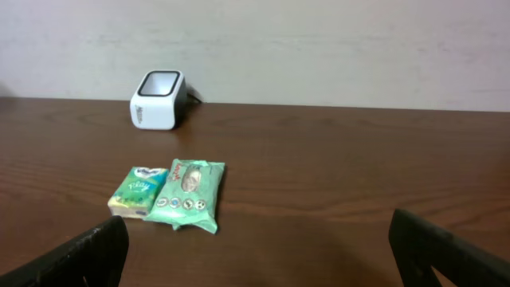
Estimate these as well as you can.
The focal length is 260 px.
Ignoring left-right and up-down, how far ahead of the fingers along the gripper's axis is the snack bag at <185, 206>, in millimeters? About 165 mm.
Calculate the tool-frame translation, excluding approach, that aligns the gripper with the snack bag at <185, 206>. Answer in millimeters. Left by 78 mm, down by 117 mm.
